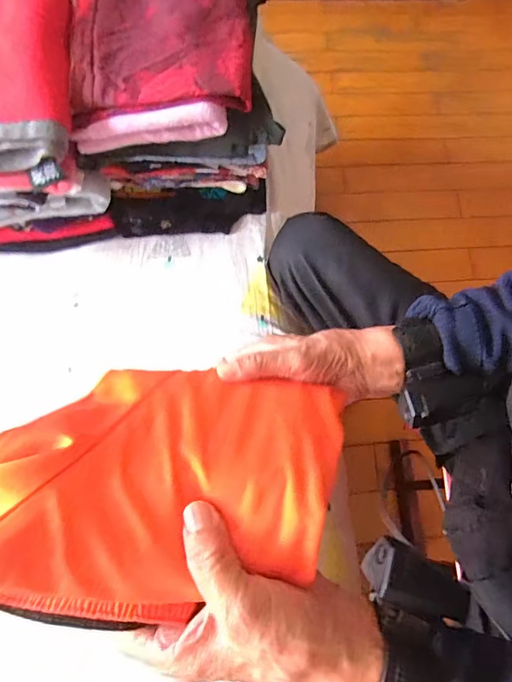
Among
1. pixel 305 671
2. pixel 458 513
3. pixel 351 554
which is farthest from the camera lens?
pixel 351 554

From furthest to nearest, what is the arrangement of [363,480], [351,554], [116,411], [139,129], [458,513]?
[363,480], [351,554], [139,129], [458,513], [116,411]

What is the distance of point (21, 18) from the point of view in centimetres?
47.6

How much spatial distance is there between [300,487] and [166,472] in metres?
0.082

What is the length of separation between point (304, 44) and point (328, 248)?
1160 mm

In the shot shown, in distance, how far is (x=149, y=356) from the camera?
58.7cm

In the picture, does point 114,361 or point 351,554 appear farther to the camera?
point 114,361

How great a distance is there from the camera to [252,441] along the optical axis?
29.8 centimetres

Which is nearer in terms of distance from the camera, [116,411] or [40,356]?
[116,411]

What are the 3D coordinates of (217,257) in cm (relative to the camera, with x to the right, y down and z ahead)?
(-4.6, -12.4, 62.1)

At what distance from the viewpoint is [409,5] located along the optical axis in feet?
4.264

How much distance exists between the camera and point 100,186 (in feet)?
1.901

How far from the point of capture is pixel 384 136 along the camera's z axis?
1.133 meters

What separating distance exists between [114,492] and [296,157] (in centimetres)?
62.6

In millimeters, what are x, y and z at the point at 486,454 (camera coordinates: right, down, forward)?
(230, 110, 401)

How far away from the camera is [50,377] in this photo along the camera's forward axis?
23.25 inches

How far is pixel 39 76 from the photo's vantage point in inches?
18.09

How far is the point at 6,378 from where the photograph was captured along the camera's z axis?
0.603 m

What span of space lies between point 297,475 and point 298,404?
6.3cm

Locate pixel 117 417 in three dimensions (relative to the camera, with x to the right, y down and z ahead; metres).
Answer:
(-0.086, 0.047, 0.315)

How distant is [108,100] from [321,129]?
59.8cm

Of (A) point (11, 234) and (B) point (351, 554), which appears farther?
(A) point (11, 234)

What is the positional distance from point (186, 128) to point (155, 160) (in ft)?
0.229
